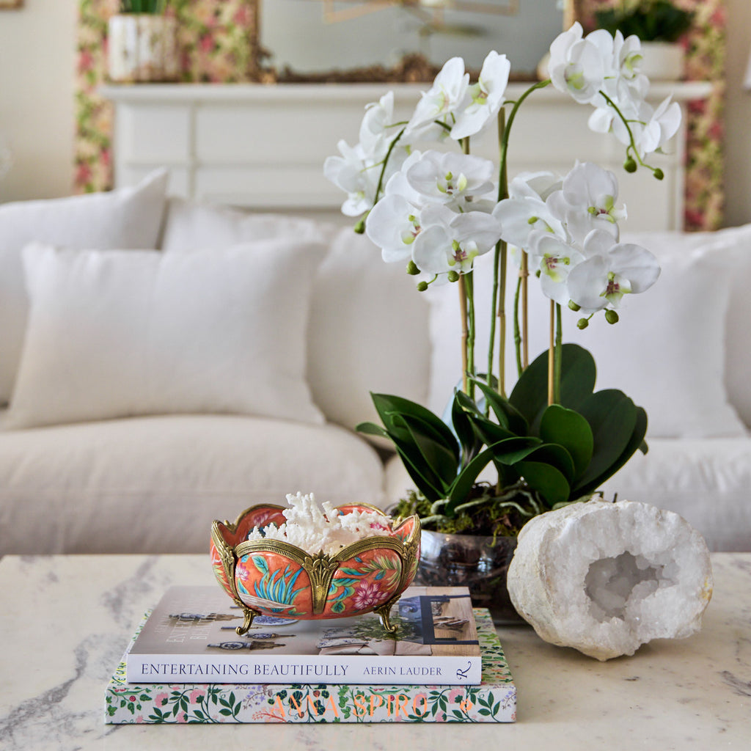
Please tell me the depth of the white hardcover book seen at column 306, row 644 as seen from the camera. approx. 1.12 metres
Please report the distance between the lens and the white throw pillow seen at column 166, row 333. approx. 2.23 metres
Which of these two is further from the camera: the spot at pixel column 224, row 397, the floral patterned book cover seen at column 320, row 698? the spot at pixel column 224, row 397
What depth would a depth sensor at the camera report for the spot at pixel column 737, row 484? approx. 1.95 metres
